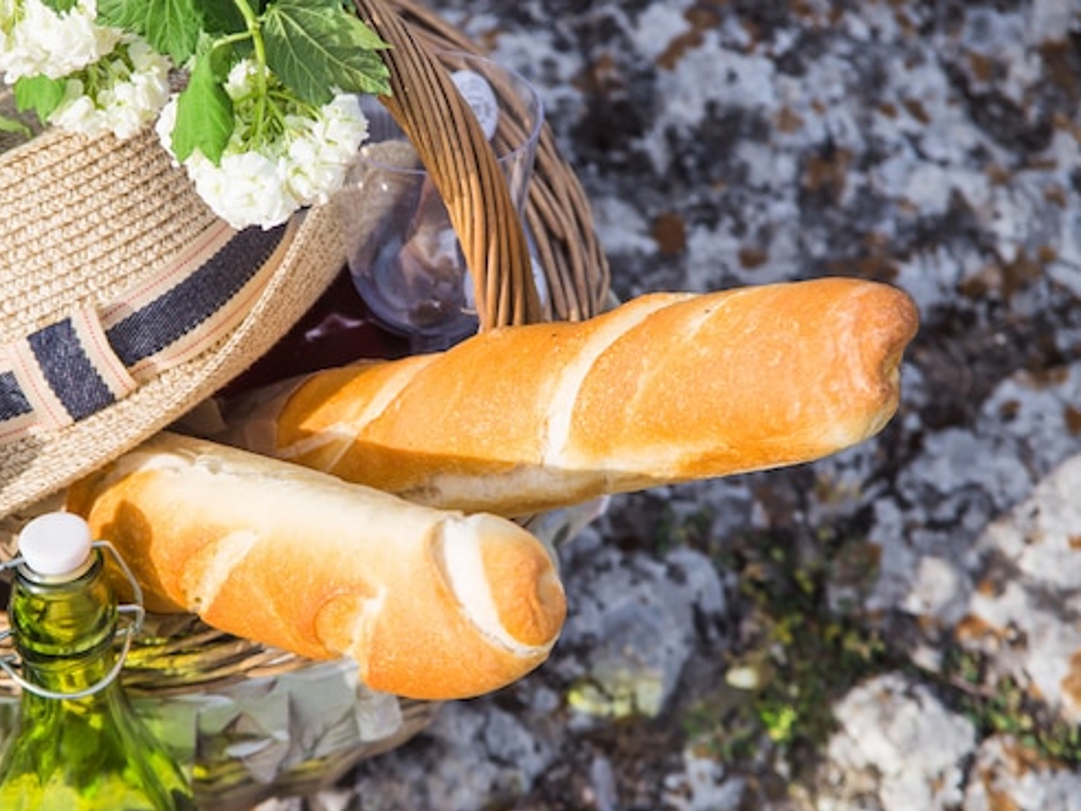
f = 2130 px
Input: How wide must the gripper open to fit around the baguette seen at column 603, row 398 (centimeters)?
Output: 6.4 cm.
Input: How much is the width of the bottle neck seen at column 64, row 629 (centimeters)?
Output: 3.6 cm.
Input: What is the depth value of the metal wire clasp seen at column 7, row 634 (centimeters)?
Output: 78.5 cm.
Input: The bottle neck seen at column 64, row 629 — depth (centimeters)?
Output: 74.4 cm.
